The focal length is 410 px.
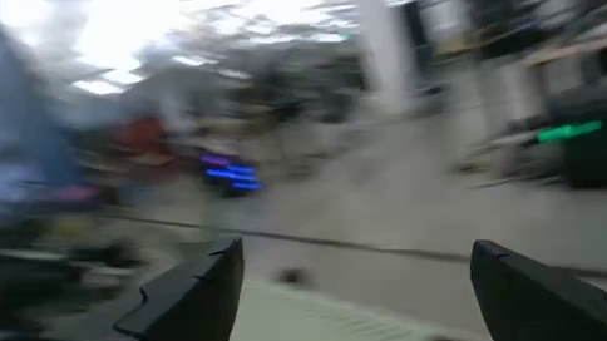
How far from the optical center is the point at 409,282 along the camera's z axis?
6.929 feet

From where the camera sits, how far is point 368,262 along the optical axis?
8.083 feet

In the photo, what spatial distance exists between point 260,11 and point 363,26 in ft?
4.101

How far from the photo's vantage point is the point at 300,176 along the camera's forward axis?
4.840 m

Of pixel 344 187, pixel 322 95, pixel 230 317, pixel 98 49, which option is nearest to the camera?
pixel 230 317

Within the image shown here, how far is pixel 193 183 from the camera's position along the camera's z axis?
509.9 centimetres

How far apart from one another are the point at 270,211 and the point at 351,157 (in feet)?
4.367

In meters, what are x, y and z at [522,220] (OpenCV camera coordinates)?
(1.254, 0.283, 2.261)

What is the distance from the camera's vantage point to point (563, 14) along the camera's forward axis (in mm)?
2577

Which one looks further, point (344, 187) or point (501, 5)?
point (344, 187)

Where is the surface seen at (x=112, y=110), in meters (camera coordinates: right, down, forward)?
(-2.170, -0.675, 4.752)

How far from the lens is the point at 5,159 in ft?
3.512

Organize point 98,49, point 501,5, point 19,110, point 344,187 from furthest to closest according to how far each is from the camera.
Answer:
point 98,49 → point 344,187 → point 501,5 → point 19,110

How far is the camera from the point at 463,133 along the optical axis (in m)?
4.045

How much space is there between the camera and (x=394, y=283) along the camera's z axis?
7.059ft

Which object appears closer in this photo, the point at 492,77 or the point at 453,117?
the point at 492,77

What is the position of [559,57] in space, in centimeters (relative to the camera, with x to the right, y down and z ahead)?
(148.1, -65.5, 229.9)

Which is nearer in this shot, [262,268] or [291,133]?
[262,268]

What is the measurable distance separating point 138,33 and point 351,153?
2803mm

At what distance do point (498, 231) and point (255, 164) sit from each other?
3.501 meters

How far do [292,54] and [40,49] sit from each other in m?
2.694

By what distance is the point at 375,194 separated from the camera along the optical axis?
11.293ft

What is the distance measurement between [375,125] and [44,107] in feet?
15.148
